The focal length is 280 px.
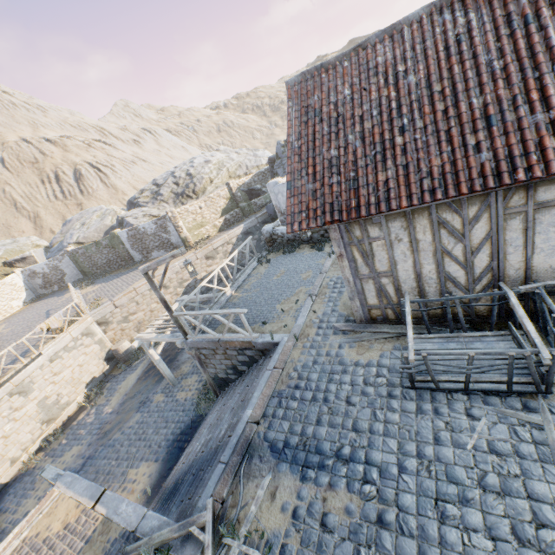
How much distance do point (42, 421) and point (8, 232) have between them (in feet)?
148

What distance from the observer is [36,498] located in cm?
1048

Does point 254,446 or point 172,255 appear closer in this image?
point 254,446

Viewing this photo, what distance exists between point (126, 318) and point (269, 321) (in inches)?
501

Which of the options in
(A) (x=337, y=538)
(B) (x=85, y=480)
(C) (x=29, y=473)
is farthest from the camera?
(C) (x=29, y=473)

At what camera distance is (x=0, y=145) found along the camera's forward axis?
55.2 m

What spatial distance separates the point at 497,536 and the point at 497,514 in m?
0.23

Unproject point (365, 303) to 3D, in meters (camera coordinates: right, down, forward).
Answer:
(2.15, 0.63, 6.79)

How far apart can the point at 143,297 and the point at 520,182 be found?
18.8m

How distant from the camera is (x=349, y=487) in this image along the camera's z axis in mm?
4246

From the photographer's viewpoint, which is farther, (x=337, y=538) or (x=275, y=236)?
(x=275, y=236)

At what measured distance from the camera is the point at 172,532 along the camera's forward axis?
14.5 feet

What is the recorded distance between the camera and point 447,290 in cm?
586

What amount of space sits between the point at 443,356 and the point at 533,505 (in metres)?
2.40

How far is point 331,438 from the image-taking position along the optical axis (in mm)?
4996

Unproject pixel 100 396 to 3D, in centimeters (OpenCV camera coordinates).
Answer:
(-944, 635, 1477)

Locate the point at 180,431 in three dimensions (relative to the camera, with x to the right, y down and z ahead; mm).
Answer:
(-3740, 5954, 10734)

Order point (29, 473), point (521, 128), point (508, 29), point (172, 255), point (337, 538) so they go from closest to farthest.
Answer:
1. point (337, 538)
2. point (521, 128)
3. point (508, 29)
4. point (172, 255)
5. point (29, 473)

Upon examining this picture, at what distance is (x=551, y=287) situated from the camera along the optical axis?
4.83m

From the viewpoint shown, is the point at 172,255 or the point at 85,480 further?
the point at 172,255

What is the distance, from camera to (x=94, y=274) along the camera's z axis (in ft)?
87.5

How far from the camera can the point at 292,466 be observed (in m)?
4.81

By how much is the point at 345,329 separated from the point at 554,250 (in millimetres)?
4274
